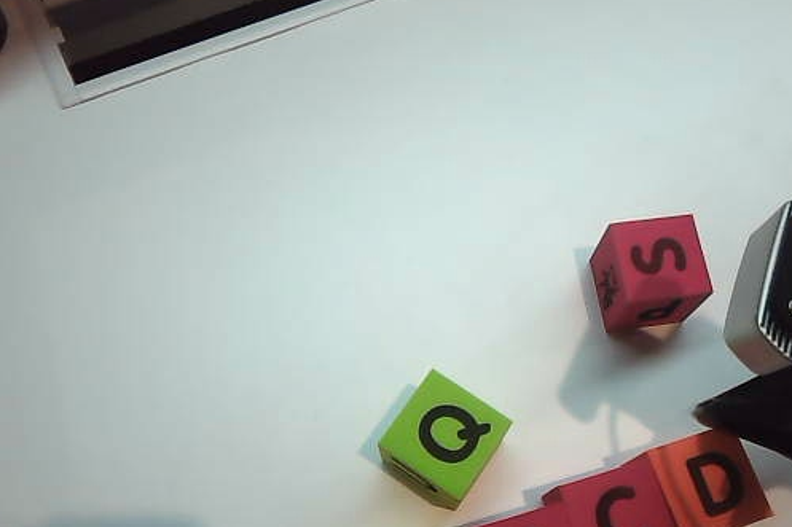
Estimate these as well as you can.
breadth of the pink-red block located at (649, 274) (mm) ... 69
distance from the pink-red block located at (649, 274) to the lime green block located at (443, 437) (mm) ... 148
